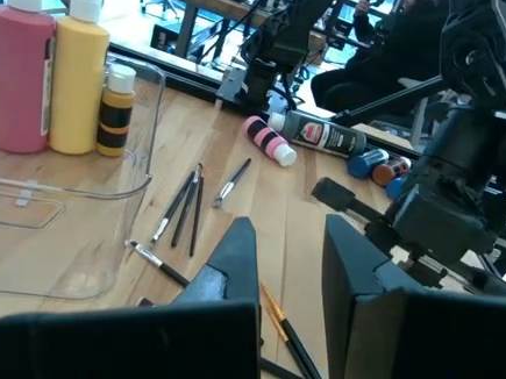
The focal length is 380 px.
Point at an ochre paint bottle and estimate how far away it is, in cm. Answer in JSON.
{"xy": [119, 94], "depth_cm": 40.0}
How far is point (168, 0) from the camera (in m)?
3.494
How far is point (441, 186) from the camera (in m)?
0.293
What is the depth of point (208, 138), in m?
0.554
